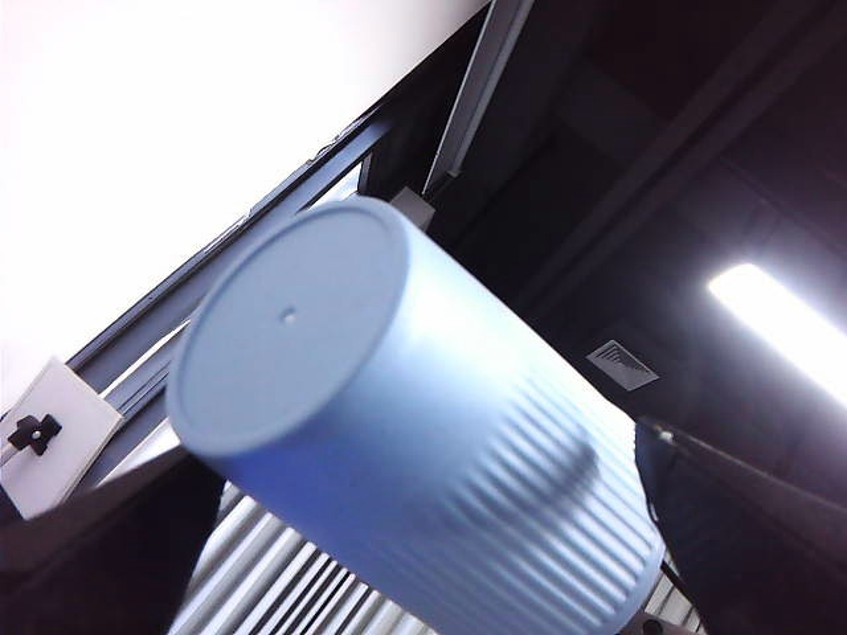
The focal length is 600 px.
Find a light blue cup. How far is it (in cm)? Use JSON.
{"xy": [354, 380], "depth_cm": 9.6}
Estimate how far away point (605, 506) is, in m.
0.119
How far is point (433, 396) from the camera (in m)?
0.102
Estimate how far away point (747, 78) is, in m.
1.953
